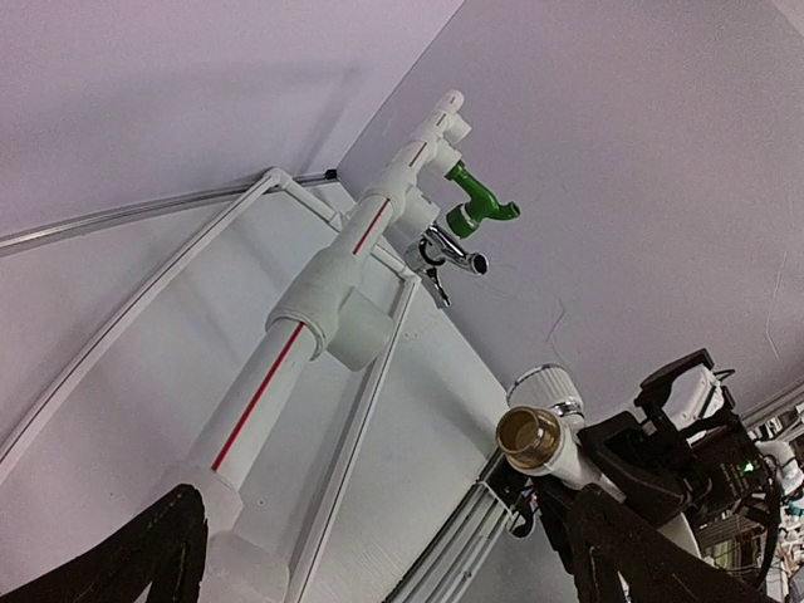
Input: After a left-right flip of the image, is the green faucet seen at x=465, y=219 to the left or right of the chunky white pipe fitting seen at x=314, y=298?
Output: left
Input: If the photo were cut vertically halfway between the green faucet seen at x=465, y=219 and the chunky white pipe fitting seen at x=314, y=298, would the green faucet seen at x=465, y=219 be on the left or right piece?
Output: right
